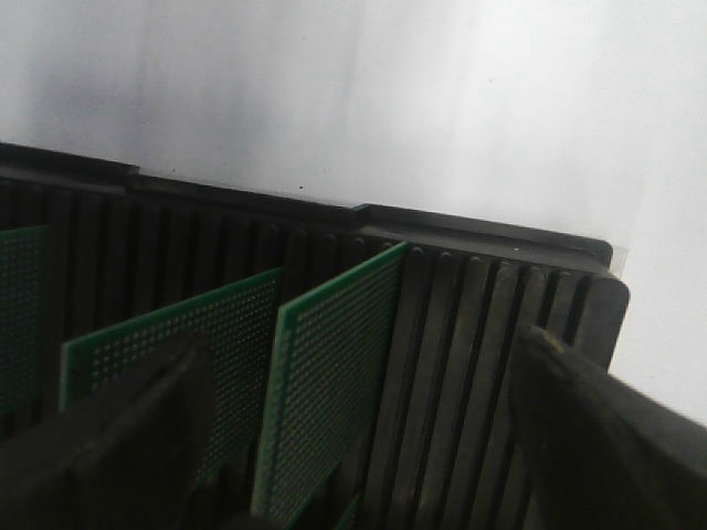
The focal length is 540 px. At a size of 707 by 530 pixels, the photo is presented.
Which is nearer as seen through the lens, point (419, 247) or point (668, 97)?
point (419, 247)

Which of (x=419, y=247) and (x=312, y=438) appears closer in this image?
(x=312, y=438)

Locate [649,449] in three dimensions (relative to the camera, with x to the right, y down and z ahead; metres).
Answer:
(0.039, 0.027, 0.072)

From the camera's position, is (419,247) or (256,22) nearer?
(419,247)

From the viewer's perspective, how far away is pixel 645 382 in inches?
8.23

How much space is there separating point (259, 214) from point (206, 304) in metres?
0.04

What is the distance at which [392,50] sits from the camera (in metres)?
0.20

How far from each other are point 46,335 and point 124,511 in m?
0.12

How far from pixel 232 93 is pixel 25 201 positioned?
7.8 cm

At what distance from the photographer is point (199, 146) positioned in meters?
0.20

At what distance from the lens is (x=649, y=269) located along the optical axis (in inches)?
8.04

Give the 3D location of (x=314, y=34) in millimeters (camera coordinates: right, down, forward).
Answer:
(-15, -75, 199)

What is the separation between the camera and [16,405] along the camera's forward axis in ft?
0.56

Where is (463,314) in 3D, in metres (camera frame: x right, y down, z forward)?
(0.035, 0.024, 0.173)

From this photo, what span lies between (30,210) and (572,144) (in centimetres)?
18.7

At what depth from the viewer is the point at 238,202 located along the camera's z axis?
184mm

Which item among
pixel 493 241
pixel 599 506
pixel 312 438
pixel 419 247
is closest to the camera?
pixel 599 506

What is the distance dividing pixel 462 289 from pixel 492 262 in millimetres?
13

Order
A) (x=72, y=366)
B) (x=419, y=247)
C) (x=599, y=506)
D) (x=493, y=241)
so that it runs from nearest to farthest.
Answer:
(x=599, y=506) → (x=72, y=366) → (x=419, y=247) → (x=493, y=241)

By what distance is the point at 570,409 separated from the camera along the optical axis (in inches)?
3.52

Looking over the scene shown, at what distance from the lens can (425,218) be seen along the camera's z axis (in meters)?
0.20

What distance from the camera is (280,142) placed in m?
0.20

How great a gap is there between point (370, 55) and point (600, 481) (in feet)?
0.53
